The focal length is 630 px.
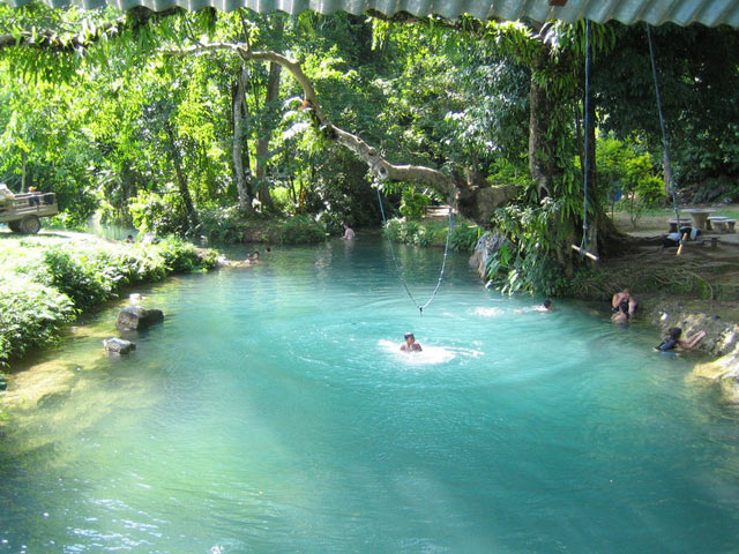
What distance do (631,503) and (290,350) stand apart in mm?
6860

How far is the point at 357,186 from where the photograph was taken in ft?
103

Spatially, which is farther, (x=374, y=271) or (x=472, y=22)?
(x=374, y=271)

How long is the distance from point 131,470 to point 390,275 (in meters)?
12.9

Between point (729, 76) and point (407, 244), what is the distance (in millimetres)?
14254

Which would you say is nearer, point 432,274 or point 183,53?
point 183,53

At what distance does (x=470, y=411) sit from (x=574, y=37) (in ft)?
21.7

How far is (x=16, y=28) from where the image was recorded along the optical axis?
7129 mm

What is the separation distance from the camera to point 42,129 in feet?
64.5

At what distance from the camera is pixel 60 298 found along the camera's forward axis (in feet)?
40.2

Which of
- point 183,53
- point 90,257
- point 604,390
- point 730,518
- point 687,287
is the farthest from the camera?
point 90,257

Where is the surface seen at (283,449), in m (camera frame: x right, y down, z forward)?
(-1.07, 2.14, 7.84)

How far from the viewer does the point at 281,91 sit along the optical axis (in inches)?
1144

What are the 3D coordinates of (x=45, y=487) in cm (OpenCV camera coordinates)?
(-348, 226, 679)

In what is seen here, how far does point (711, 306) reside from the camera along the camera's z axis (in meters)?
12.6

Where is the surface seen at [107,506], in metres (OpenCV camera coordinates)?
(-2.68, 2.35, 6.47)

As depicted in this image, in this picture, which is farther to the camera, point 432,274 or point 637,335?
point 432,274

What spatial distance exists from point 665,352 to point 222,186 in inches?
1084

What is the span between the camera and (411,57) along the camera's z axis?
2812 centimetres

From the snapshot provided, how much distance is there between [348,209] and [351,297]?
623 inches

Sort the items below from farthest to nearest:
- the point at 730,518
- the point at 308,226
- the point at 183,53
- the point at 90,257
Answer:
the point at 308,226 > the point at 90,257 > the point at 183,53 > the point at 730,518

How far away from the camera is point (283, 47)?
84.8ft

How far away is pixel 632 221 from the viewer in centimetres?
2103
